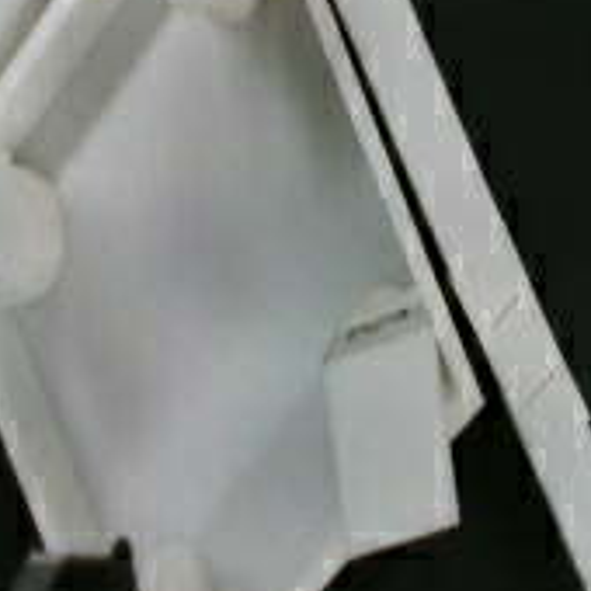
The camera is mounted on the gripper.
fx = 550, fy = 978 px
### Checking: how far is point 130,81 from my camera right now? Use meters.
0.246 m

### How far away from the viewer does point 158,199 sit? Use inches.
9.7 in

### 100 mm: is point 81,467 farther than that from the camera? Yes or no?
yes

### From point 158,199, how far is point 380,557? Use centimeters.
13.3 cm

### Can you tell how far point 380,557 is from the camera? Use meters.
0.241 m

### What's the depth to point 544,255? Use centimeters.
22.2 cm

